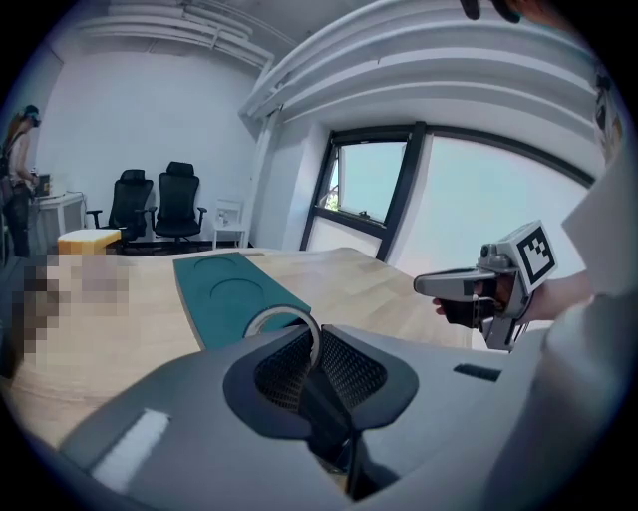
1. Depth of the surface at x=388, y=298 from the viewer? Give it in mm. Answer in JSON.
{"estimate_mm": 452}
2. Is the box near x=232, y=292 more in the foreground than the surface at x=352, y=137? Answer in JSON.
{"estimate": true}
3. Camera-to-surface at x=354, y=161 range? Give it in mm. Answer in JSON.
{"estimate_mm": 1472}
4. distance camera the surface at x=188, y=276
Give it in mm. Answer in JSON.
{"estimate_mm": 207}
5. Work out which of the surface at x=385, y=180 and the surface at x=258, y=221 is closer to the camera. Answer in JSON.
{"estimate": "surface at x=385, y=180"}
6. Give me the depth of the surface at x=231, y=338. Give it in mm. Answer in JSON.
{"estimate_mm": 140}
